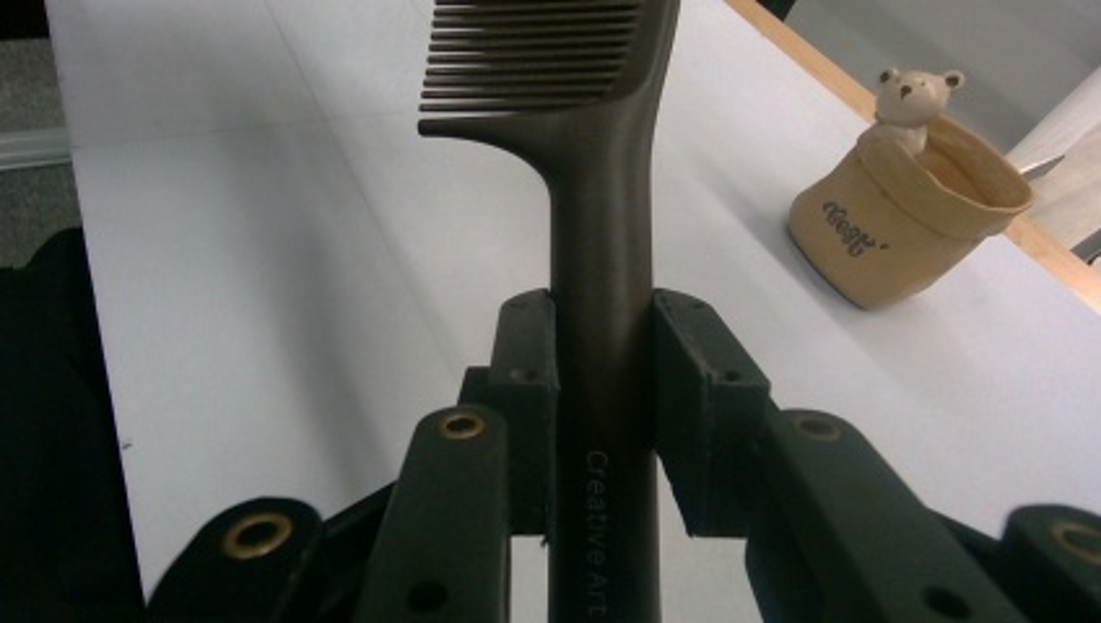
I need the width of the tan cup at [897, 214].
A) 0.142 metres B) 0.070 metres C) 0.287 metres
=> B
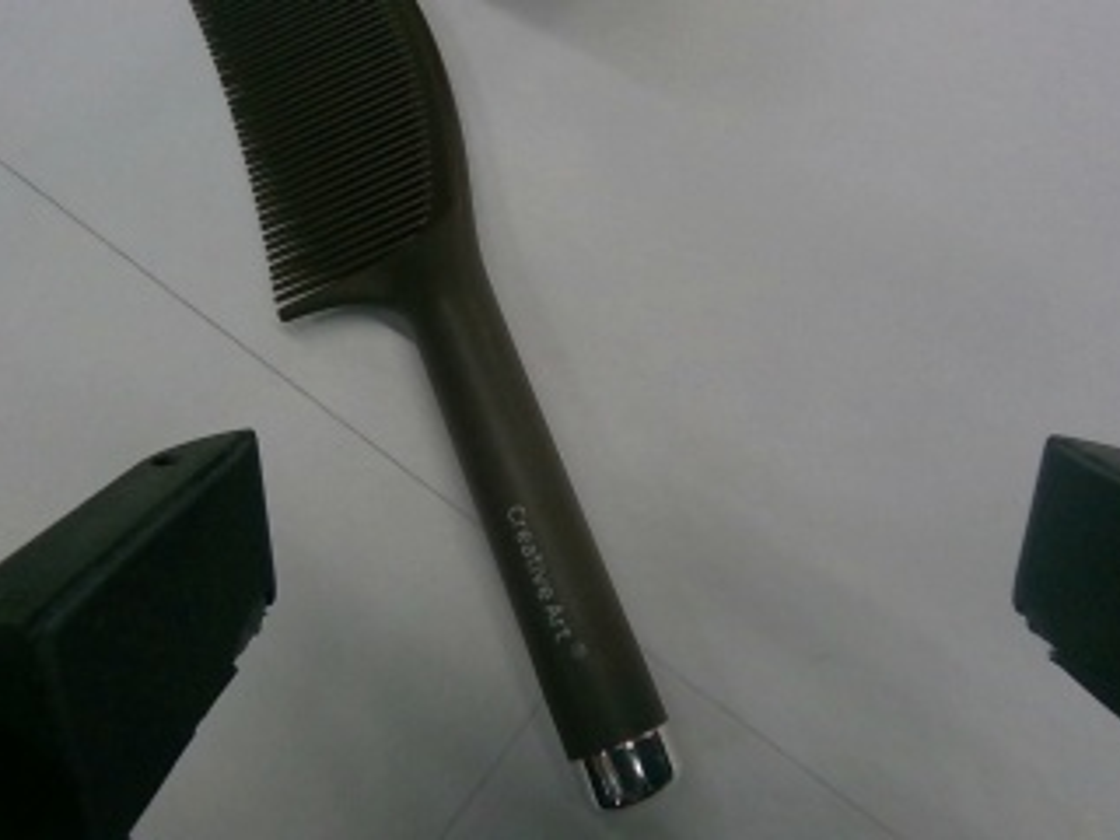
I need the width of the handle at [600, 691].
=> 0.017 metres
